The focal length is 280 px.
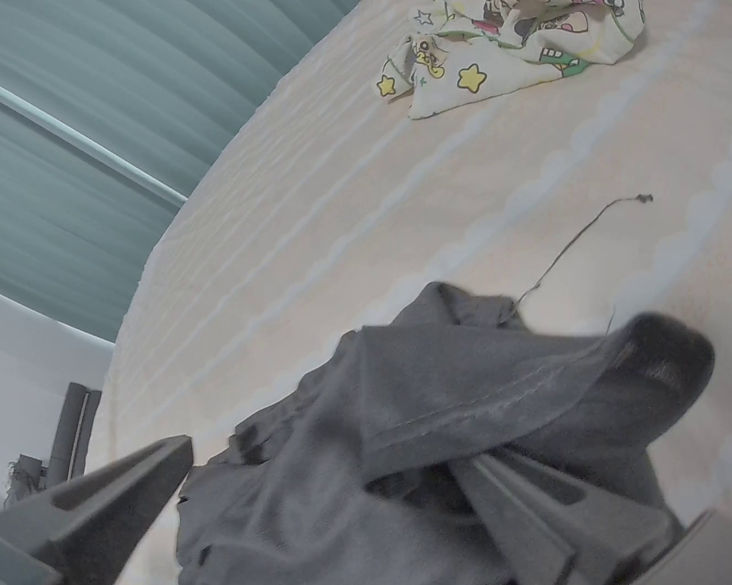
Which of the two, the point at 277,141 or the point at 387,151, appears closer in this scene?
the point at 387,151

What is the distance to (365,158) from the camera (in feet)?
0.852

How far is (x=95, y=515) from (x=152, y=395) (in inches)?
17.52

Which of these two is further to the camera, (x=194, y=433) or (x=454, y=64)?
(x=194, y=433)

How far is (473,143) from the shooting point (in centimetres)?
18.3

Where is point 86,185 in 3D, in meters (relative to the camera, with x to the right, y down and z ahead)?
(-1.471, -0.605, 1.023)

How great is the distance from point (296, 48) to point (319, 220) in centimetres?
134.1

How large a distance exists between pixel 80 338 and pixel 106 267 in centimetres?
82.4

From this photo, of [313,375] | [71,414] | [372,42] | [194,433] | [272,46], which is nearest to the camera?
[313,375]

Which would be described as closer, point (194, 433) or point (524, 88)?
point (524, 88)

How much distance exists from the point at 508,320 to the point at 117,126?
170.2 cm

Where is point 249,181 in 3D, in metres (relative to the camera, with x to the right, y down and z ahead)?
(-0.212, -0.211, 0.487)

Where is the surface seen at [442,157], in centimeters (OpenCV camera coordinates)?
(5.8, -9.6, 19.6)

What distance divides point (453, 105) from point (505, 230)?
131mm

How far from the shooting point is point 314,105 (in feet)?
1.461

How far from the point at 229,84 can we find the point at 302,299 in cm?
139.7

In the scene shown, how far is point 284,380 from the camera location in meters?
0.197

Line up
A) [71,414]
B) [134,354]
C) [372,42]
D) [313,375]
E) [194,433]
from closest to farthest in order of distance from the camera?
[313,375] → [194,433] → [372,42] → [134,354] → [71,414]

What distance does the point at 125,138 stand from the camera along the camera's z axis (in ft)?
3.254

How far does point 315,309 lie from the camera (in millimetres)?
211

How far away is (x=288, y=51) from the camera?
104.6 cm

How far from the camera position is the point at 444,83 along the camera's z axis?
202 millimetres

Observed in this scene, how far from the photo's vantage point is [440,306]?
0.130 metres
